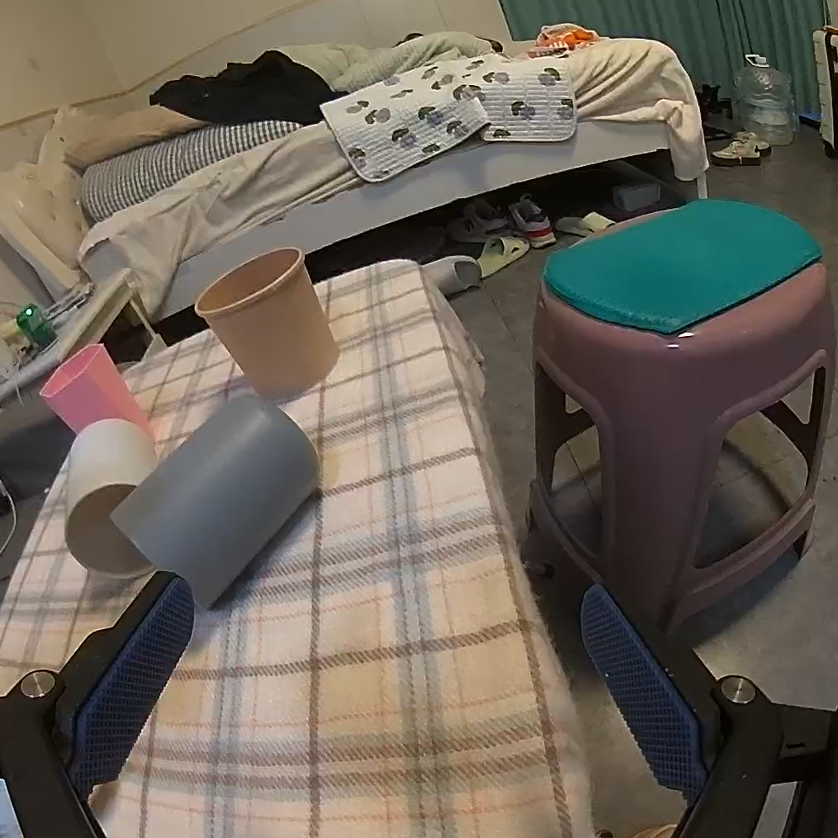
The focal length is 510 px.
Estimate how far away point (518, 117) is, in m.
1.151
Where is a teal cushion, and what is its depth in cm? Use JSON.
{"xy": [682, 266], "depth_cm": 40.3}
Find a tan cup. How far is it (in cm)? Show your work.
Pixel: (271, 331)
Edges: (232, 356), (317, 296)
Apparent size = √((317 − 232)² + (356 − 296)²) = 104 px
Real size ≈ 7.6 cm
Distance = focal length × real size ÷ apparent size = 510 × 7.6 ÷ 104 = 37.3 cm
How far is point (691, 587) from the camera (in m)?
0.512
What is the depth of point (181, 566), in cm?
21.7
